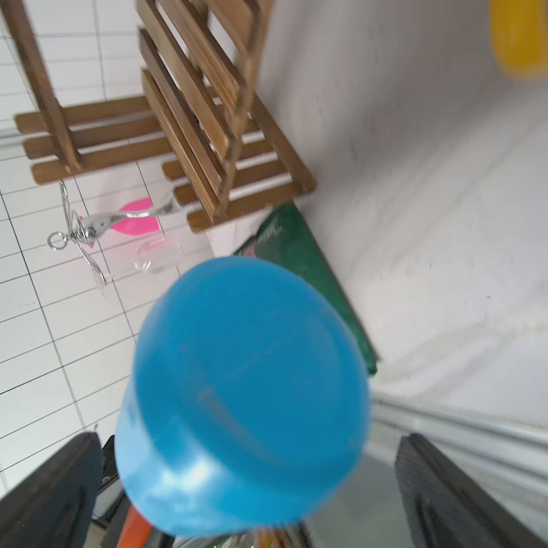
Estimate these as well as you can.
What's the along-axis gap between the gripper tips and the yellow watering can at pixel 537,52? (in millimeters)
~82 mm

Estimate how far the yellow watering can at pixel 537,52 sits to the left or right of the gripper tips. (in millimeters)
right: 112 mm

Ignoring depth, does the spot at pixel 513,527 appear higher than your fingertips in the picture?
no

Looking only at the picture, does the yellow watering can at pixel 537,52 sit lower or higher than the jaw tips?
higher

